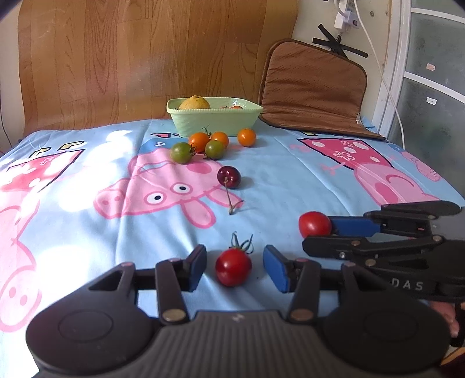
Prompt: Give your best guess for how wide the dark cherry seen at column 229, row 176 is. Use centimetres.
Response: 2.7 cm

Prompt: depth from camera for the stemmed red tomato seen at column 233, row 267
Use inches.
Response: 5.4 in

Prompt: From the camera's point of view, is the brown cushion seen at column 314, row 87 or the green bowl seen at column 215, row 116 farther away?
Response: The brown cushion

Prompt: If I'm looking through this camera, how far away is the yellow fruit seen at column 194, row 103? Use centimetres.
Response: 37.9 cm

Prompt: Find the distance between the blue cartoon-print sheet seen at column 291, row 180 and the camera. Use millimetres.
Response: 267 mm

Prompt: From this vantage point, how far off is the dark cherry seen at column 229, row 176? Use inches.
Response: 9.1 in

